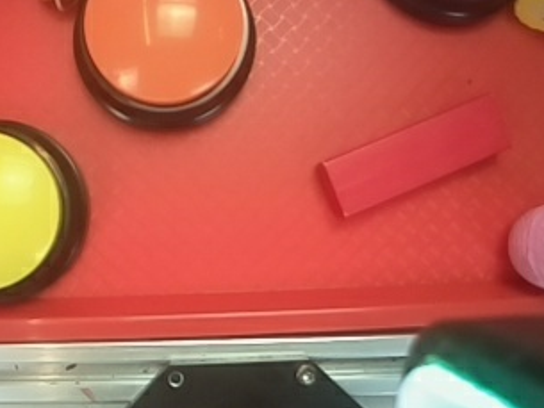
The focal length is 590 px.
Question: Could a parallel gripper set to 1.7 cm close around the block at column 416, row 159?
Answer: no

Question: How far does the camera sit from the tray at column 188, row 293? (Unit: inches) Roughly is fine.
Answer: ~12 in

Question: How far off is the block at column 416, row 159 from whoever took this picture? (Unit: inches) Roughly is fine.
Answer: ~11 in

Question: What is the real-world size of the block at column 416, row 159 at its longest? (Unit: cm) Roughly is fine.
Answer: ~10 cm

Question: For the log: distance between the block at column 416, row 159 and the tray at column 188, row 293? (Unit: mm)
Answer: ~129 mm

